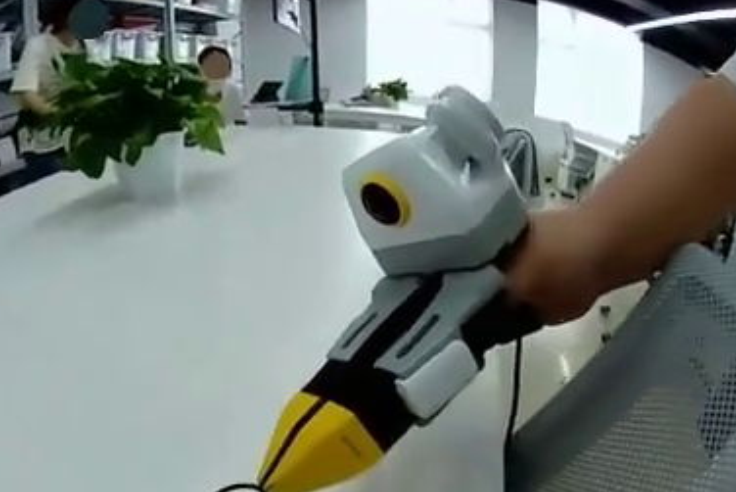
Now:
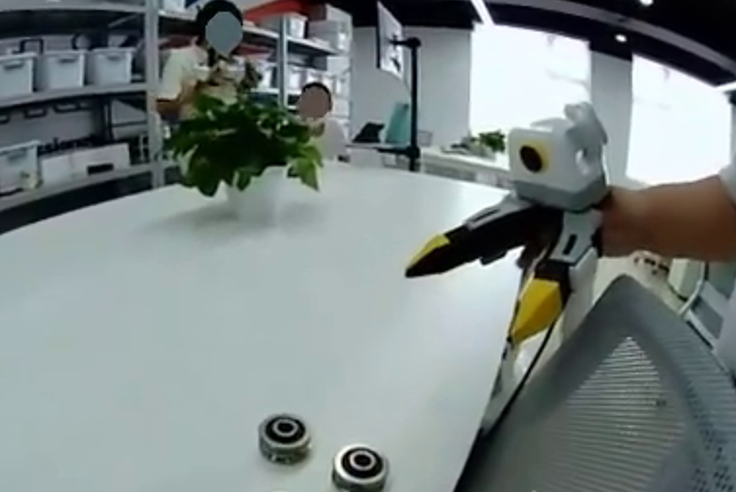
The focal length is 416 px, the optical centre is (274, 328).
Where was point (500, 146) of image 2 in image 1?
[401, 94]
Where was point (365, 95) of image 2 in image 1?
[258, 55]
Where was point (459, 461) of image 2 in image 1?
out of view
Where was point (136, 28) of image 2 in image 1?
[15, 12]
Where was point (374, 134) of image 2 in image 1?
[272, 92]
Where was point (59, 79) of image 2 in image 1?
out of view
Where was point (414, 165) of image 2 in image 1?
[317, 120]
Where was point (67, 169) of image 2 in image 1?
out of view
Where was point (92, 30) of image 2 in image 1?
out of view
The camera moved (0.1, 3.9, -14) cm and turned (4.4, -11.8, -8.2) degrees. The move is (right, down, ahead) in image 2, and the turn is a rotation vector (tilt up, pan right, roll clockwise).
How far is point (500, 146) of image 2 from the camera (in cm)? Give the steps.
Match in image 1: (401, 94)
Lens distortion: too large to triangulate
Depth ≈ 341.5 cm
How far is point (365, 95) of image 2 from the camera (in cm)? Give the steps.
Match in image 1: (258, 55)
Lens distortion: too large to triangulate
Depth ≈ 497.9 cm
